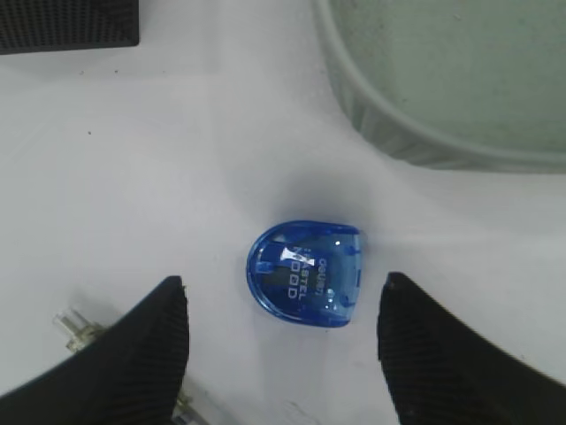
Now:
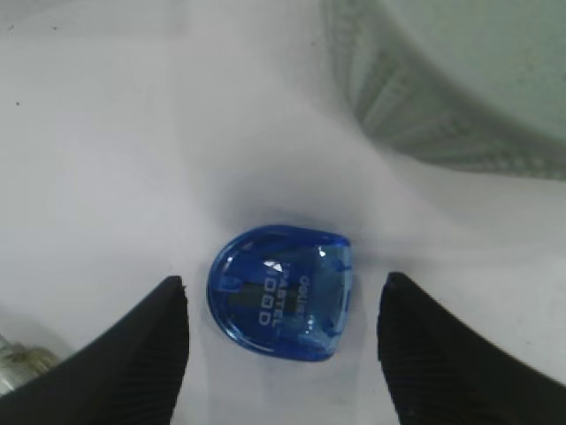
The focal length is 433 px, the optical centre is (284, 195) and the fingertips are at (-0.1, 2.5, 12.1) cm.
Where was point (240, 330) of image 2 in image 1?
[273, 303]
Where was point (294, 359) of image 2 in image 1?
[318, 326]
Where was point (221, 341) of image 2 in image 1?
[259, 312]
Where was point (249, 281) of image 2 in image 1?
[279, 265]
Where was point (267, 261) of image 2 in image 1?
[292, 248]
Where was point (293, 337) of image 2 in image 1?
[315, 308]
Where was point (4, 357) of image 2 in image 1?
[88, 334]
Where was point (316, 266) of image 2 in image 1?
[331, 250]
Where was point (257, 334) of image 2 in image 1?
[287, 306]
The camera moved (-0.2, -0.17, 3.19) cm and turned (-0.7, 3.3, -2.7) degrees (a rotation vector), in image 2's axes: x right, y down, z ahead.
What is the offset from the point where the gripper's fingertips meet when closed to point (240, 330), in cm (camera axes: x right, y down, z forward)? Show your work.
Same point in image 1: (273, 303)
Lens distortion: small
Corrected for the turn = (273, 303) rotated by (0.7, -3.3, 2.7) degrees = (243, 297)
Disparity in y = 297 − 330 = -33 px
Pixels from centre = 297 − 195 = 102 px
Depth = (focal length × move down − pixels from centre × move ahead) ÷ disparity = (433 × (-0.17) − 102 × 3.19) ÷ (-33) = (-73.61 − 325.38) ÷ (-33) = -398.99 ÷ (-33) = 12.1 cm
Right of the camera = (x − centre x) × depth ÷ focal length = (240 − 284) × 12.1 ÷ 433 = -1.2 cm
Down from the camera = (y − centre y) × depth ÷ focal length = (330 − 195) × 12.1 ÷ 433 = 3.8 cm
From the fingertips = (right, down, depth) − fingertips = (-1.2, 3.8, 12.1) − (-0.1, 2.5, 12.1) = (-1.1, 1.3, 0.0) cm
Between the fingers? maybe
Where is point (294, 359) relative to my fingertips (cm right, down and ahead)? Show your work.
Same point in image 1: (318, 326)
Lens distortion: small
Corrected for the turn = (318, 326) rotated by (0.7, -3.3, 2.7) degrees = (287, 321)
Disparity in y = 321 − 359 = -38 px
Pixels from centre = 321 − 195 = 126 px
Depth = (focal length × move down − pixels from centre × move ahead) ÷ disparity = (433 × (-0.17) − 126 × 3.19) ÷ (-38) = (-73.61 − 401.94) ÷ (-38) = -475.55 ÷ (-38) = 12.5 cm
Right of the camera = (x − centre x) × depth ÷ focal length = (294 − 284) × 12.5 ÷ 433 = 0.3 cm
Down from the camera = (y − centre y) × depth ÷ focal length = (359 − 195) × 12.5 ÷ 433 = 4.7 cm
From the fingertips = (right, down, depth) − fingertips = (0.3, 4.7, 12.5) − (-0.1, 2.5, 12.1) = (0.4, 2.2, 0.4) cm
Between the fingers? no
